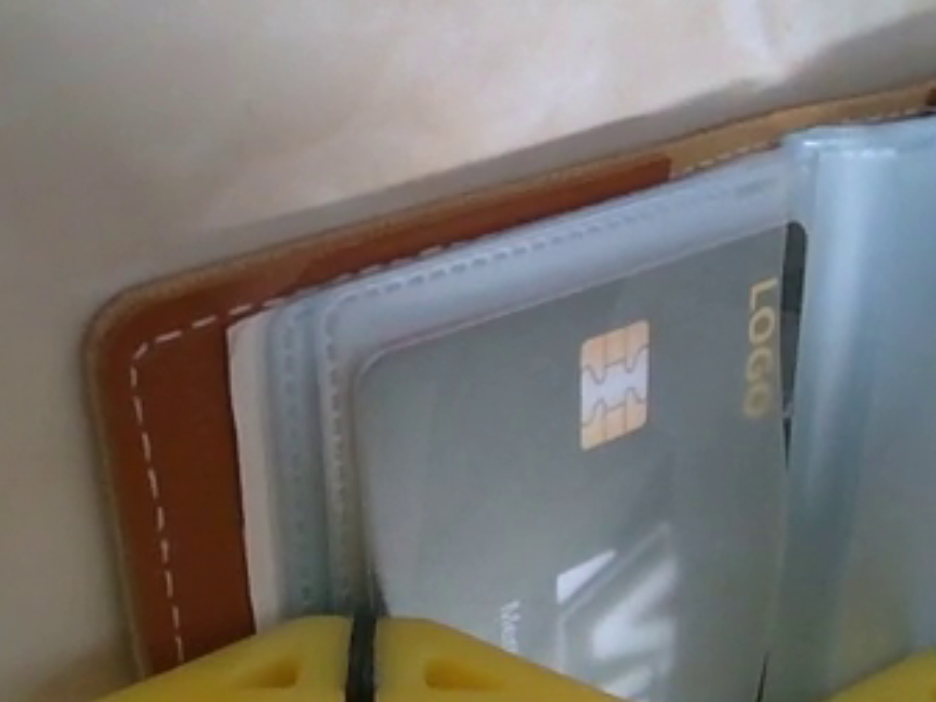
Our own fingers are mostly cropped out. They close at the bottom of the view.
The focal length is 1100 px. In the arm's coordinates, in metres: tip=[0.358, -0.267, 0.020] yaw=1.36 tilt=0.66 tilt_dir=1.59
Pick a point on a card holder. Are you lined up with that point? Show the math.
Card holder: pixel (157, 486)
Going straight down, the gripper lands at: (315, 631)
Gap right in the image ≈ -0.017 m
Gap up in the image ≈ 0.021 m
Image right, in the arm's axes = (cos(yaw), sin(yaw)) = (cos(1.36), sin(1.36)) = (0.209, 0.978)
Image up, in the arm's axes = (-sin(yaw), cos(yaw)) = (-0.978, 0.209)
Move = gap right × image right + gap up × image up = -0.017 × (0.209, 0.978) + 0.021 × (-0.978, 0.209) = (-0.024, -0.012) m
New position = tip + move = (0.358, -0.267) + (-0.024, -0.012) = (0.334, -0.279) m
Length of the move = √((-0.024)² + (-0.012)²) = 0.027 m
Lined up (within 0.02 m)? 0.027 ≥ 0.02, so no
